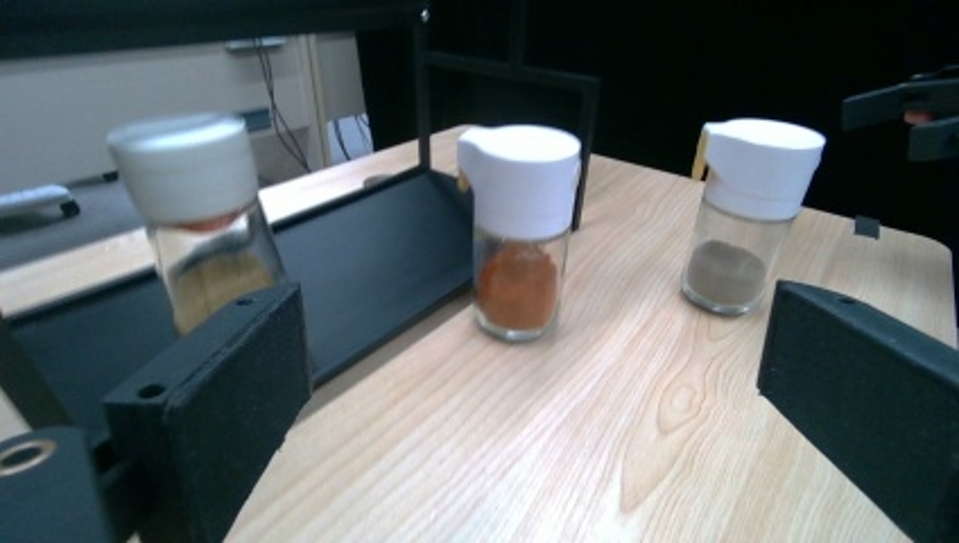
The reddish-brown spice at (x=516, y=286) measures 5.1 cm across.
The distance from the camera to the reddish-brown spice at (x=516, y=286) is 30.8 cm.
